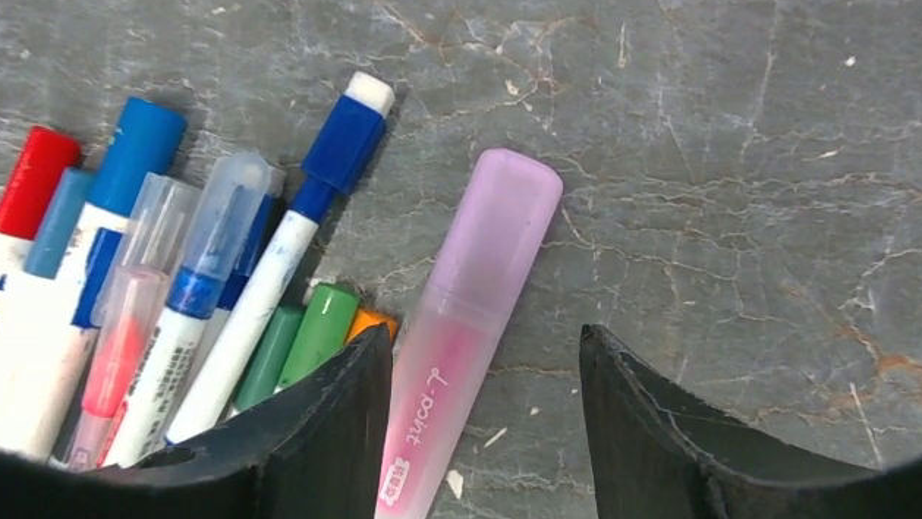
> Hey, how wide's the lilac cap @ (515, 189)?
Approx. 2.3 cm
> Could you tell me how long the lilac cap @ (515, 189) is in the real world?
Approx. 4.1 cm
